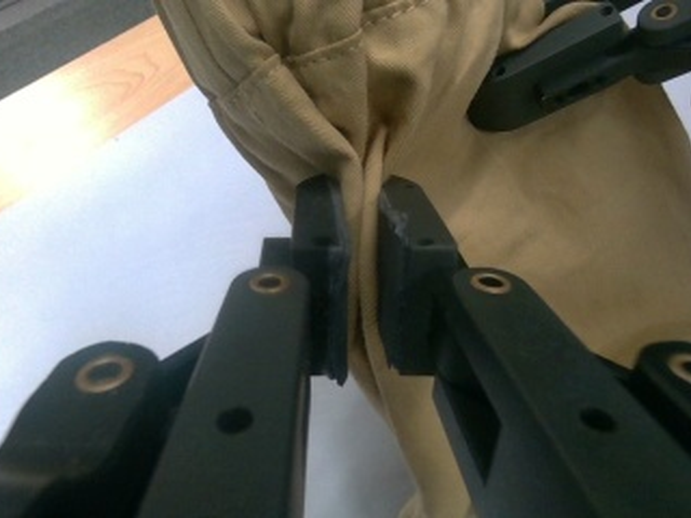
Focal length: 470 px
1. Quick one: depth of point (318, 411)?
Around 20.1 cm
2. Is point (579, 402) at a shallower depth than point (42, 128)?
Yes
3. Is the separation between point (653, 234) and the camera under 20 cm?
Yes
